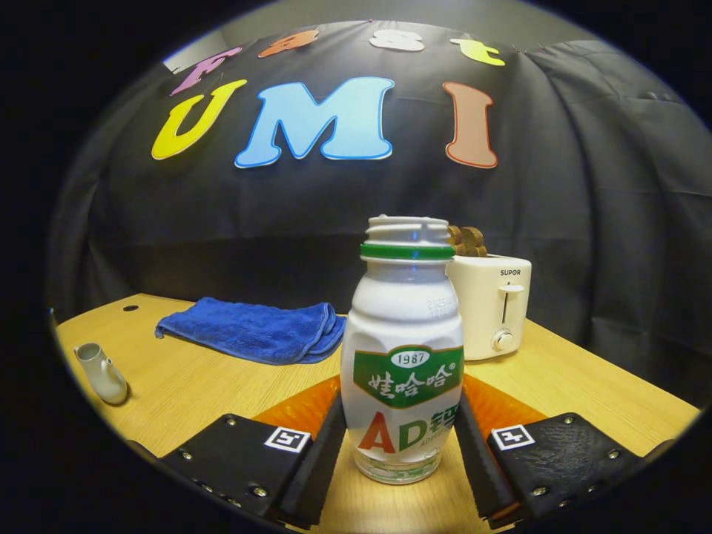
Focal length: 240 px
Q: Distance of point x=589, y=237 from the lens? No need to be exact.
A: 16 in, roughly.
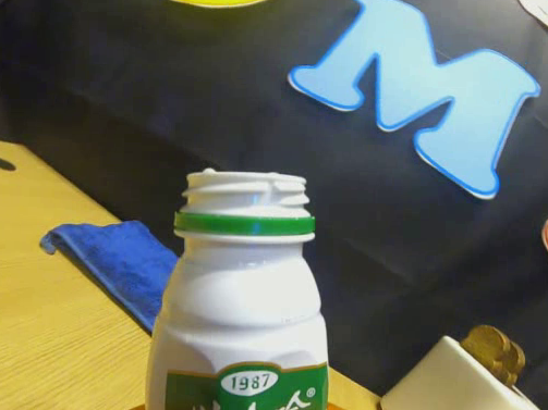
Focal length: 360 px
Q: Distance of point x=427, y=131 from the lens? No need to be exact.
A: 18 in, roughly.
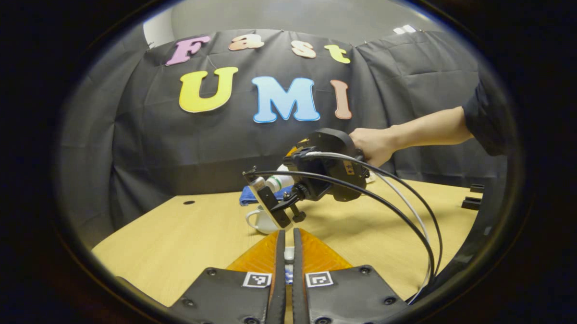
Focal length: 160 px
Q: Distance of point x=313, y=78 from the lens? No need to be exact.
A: 33 in, roughly.
